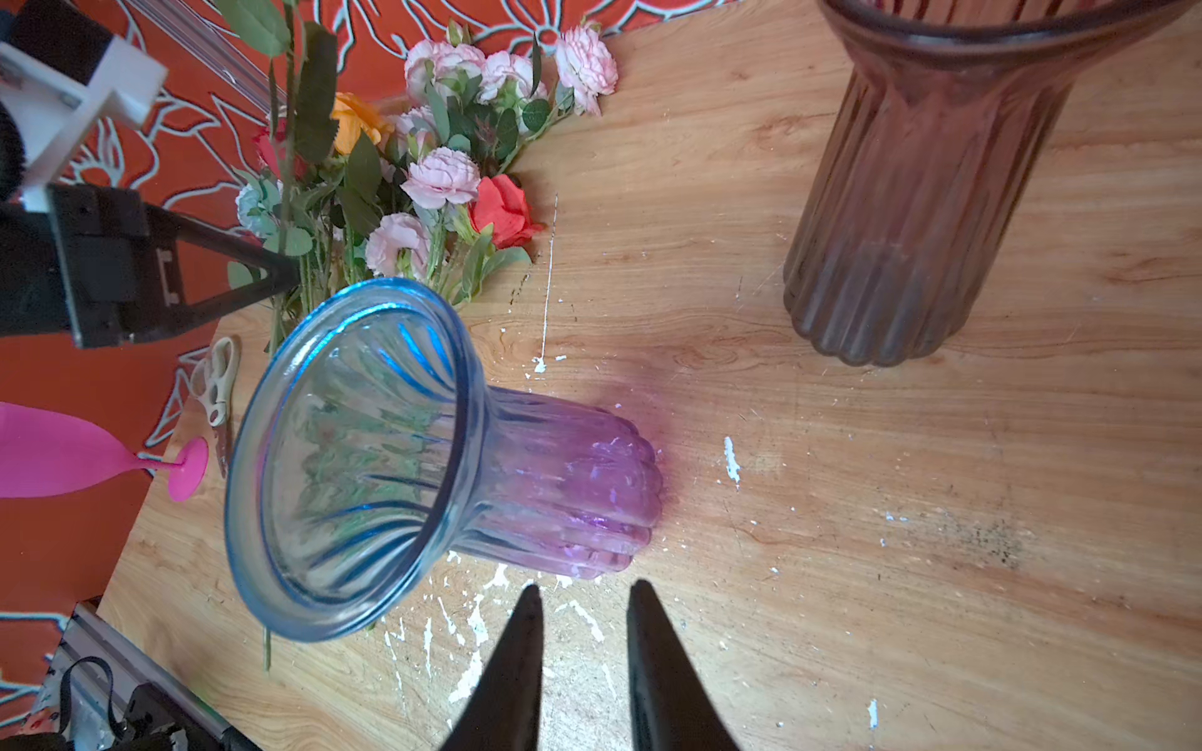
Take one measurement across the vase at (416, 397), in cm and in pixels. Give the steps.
Real span ~ 8.5 cm
Edges: (389, 278), (451, 548)
Span in the image = sqrt((451 - 389)**2 + (548 - 278)**2) = 277 px
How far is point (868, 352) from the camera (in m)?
0.254
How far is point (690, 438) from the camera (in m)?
0.305
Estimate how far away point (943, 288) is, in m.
0.201
